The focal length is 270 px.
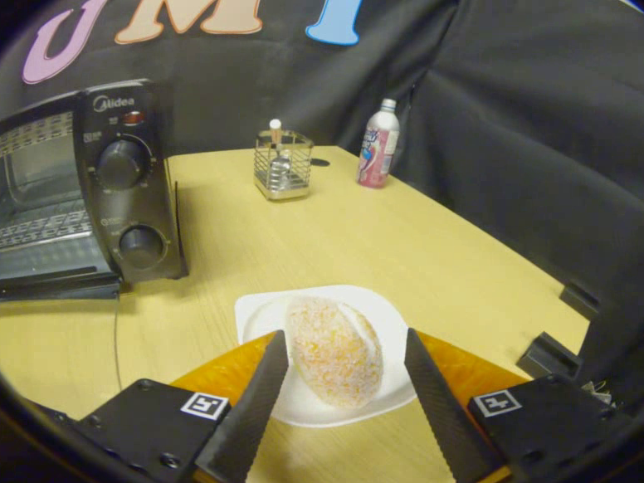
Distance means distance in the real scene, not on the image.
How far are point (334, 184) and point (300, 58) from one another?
1.331 ft

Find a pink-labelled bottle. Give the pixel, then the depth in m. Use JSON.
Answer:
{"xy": [379, 144], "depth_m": 0.466}

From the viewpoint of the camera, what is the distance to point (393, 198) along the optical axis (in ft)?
1.683

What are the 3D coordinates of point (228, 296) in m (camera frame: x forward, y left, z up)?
(0.239, 0.087, -0.059)

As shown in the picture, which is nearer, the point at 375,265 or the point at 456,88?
the point at 375,265

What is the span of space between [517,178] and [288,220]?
25.84 inches

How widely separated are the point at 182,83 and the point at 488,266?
2.414ft

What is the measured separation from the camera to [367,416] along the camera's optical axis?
147 millimetres

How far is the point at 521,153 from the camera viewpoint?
56.5 cm

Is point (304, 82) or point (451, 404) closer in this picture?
point (451, 404)

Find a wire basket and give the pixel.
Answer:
(283, 165)

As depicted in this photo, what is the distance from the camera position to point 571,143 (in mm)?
430

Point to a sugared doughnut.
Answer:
[335, 352]

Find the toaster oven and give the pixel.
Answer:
(64, 193)

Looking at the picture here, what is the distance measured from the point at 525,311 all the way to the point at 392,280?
0.581 feet

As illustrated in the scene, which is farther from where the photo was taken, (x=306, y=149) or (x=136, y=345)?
(x=306, y=149)

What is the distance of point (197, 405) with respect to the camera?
66 mm

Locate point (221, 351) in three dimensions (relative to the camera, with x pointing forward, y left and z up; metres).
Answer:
(0.184, 0.079, -0.097)

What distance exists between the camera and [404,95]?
749 mm

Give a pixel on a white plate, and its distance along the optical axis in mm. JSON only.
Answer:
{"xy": [255, 314], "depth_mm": 214}

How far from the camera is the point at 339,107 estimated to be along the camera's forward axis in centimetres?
68.3

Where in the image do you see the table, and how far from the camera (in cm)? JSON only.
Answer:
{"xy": [346, 228], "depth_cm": 38.2}

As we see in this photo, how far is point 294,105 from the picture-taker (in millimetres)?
632
